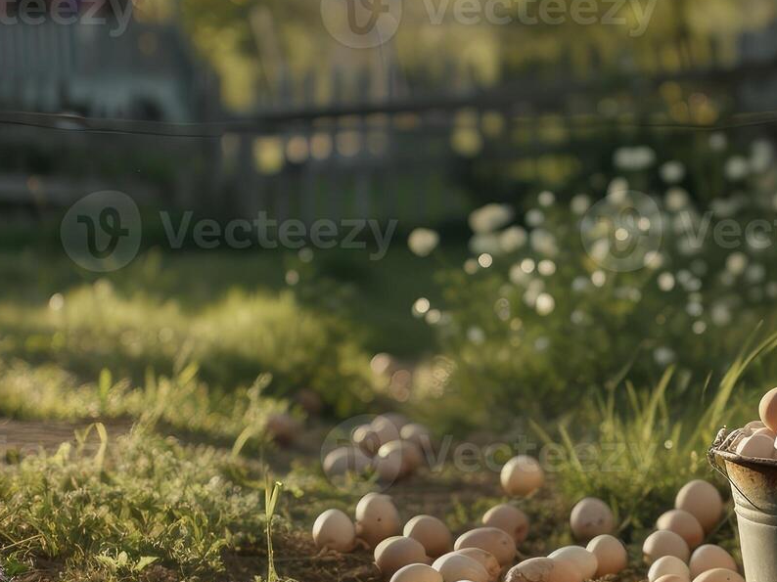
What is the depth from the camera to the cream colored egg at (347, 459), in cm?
507.0
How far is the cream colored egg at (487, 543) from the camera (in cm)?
403.5
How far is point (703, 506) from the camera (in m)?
4.273
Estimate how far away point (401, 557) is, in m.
3.943
